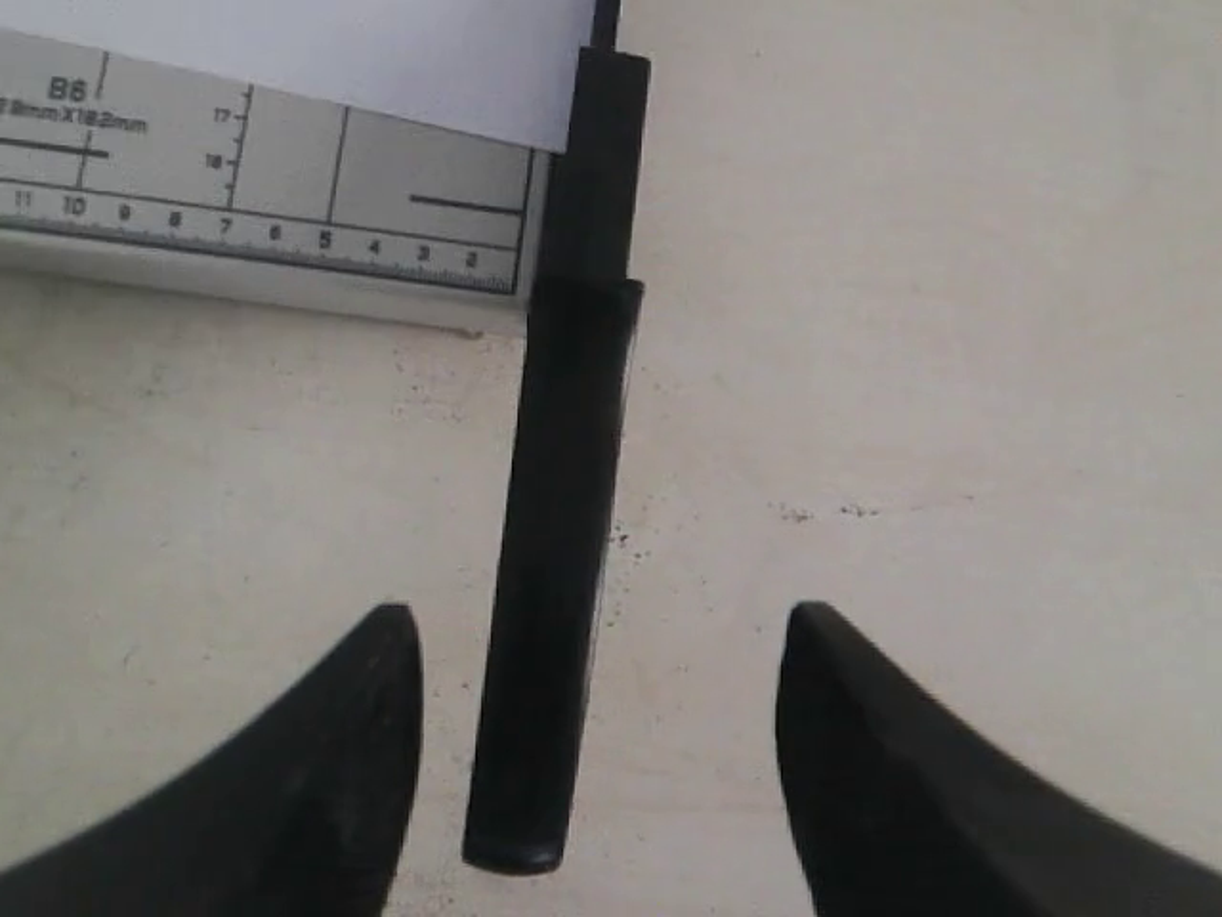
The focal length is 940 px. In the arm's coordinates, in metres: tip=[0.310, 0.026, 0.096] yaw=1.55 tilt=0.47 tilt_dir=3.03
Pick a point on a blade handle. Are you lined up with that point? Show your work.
Blade handle: pixel (556, 575)
Where the gripper would land: (603, 668)
Offset right in the image ≈ -0.006 m
Offset up in the image ≈ 0.013 m
Image right, in the arm's axes = (cos(yaw), sin(yaw)) = (cos(1.55), sin(1.55)) = (0.021, 1.000)
Image up, in the arm's axes = (-sin(yaw), cos(yaw)) = (-1.000, 0.021)
Move = offset right × image right + offset up × image up = -0.006 × (0.021, 1.000) + 0.013 × (-1.000, 0.021) = (-0.013, -0.006) m
New position = tip + move = (0.310, 0.026) + (-0.013, -0.006) = (0.297, 0.020) m
Length of the move = √((-0.013)² + (-0.006)²) = 0.014 m
Lined up (within 0.02 m)? 0.014 < 0.02, so yes
